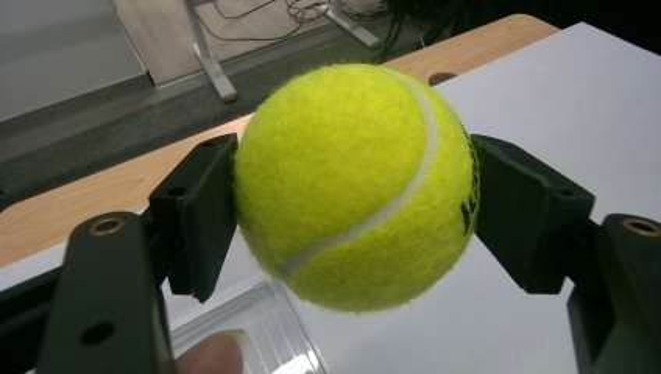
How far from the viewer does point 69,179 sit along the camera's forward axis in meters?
1.285

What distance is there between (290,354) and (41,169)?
157.1 centimetres

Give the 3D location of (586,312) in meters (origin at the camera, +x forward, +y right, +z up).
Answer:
(0.071, 0.054, -0.026)

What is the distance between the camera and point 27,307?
6.7 cm

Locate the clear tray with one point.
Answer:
(258, 331)

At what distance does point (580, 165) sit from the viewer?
1.112 ft

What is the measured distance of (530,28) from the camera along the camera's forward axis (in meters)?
0.554

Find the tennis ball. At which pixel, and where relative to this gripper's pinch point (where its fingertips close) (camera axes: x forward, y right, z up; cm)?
(354, 187), offset (-2.9, 0.1, -0.5)

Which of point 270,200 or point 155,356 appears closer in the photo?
point 155,356

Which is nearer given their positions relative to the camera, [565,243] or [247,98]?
[565,243]

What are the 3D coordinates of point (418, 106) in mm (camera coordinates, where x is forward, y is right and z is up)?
(87, 23, 21)

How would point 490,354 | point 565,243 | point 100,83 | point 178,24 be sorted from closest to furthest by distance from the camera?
point 565,243 → point 490,354 → point 100,83 → point 178,24

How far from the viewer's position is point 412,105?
0.283ft

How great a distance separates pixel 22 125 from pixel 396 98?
1.993 m

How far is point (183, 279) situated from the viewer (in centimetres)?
8.1

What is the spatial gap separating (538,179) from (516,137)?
12.93 inches

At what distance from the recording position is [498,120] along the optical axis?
0.384 metres

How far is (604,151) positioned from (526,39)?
272 millimetres

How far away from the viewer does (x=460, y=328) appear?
246 mm
